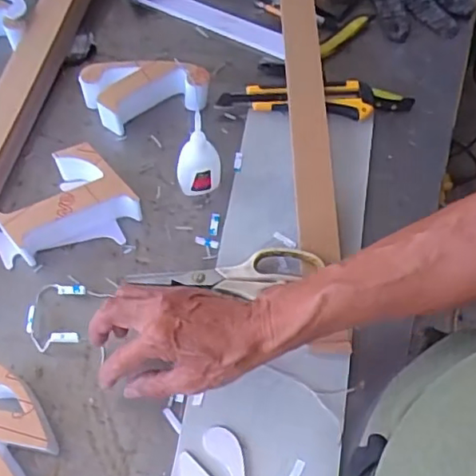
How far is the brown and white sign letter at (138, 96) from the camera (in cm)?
63.4
